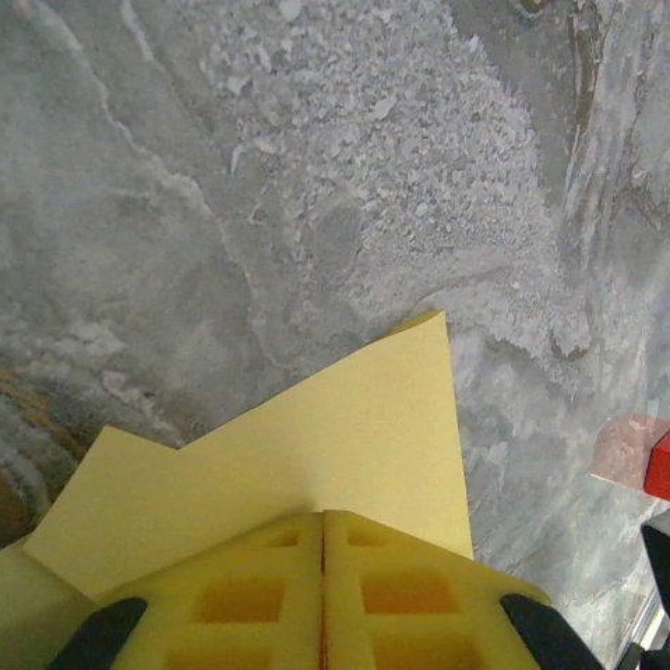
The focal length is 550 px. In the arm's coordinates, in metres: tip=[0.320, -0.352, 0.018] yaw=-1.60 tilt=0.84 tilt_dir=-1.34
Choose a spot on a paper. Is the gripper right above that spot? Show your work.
Paper: at (362, 438)
Where the gripper would land: (306, 534)
Gap right in the image ≈ 0.014 m
Gap up in the image ≈ 0.014 m
Image right, in the arm's axes = (cos(yaw), sin(yaw)) = (cos(-1.60), sin(-1.60)) = (-0.029, -1.000)
Image up, in the arm's axes = (-sin(yaw), cos(yaw)) = (1.000, -0.029)
Move = gap right · image right + gap up · image up = 0.014 · (-0.029, -1.000) + 0.014 · (1.000, -0.029) = (0.014, -0.014) m
New position = tip + move = (0.320, -0.352) + (0.014, -0.014) = (0.334, -0.366) m
Length of the move = √(0.014² + (-0.014)²) = 0.01980 m
Lined up (within 0.02 m)? 0.01980 < 0.02, so yes
